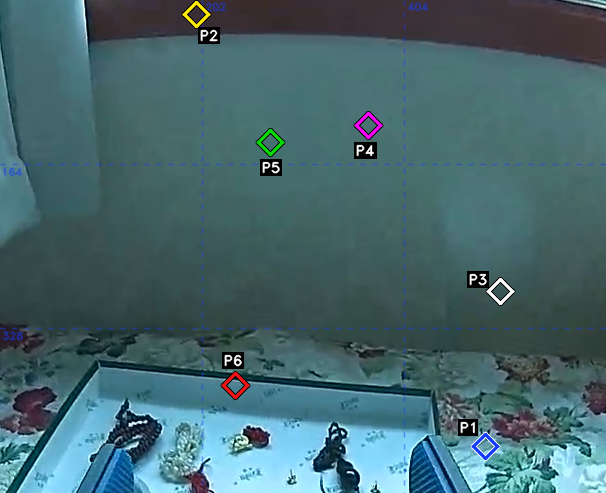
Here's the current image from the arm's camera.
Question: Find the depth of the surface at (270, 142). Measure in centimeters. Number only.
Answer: 65.8

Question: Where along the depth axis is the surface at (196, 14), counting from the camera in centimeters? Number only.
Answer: 59.8

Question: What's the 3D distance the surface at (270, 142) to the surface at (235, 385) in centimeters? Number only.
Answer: 28.0

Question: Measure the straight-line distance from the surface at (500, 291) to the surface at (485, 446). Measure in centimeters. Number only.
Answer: 26.0

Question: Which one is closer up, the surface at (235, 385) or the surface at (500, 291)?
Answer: surface at (235, 385)

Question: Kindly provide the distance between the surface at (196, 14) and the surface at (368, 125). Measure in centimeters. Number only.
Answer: 22.7

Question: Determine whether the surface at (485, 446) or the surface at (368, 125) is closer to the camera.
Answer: surface at (485, 446)

